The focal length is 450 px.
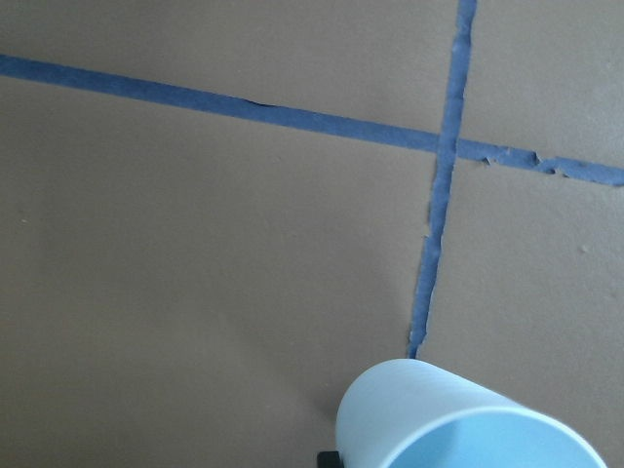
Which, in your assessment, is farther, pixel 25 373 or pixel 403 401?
pixel 25 373

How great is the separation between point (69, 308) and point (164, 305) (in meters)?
0.04

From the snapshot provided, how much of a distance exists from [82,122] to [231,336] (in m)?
0.12

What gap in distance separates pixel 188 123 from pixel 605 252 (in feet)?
0.73

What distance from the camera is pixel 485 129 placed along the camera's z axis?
232 mm

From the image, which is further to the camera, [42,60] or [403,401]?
[42,60]

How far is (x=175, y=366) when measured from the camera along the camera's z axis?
8.52 inches

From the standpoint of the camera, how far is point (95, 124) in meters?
0.21

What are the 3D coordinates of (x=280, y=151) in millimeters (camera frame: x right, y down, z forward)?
(-16, -42, 222)

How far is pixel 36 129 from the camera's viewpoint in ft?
0.70

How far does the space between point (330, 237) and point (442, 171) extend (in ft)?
0.22

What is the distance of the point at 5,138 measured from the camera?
8.30 inches

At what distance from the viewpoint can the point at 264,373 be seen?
22.0 centimetres

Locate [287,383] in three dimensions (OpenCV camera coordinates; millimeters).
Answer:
(-12, 72, 221)

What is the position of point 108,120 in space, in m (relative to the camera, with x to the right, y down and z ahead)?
(-0.097, -0.055, 0.215)

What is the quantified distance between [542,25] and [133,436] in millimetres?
290

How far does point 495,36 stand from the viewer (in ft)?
0.77

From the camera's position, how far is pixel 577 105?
9.31 inches

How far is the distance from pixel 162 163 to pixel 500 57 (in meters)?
0.18

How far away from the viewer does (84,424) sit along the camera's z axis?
0.696 ft

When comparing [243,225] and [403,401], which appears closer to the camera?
[403,401]
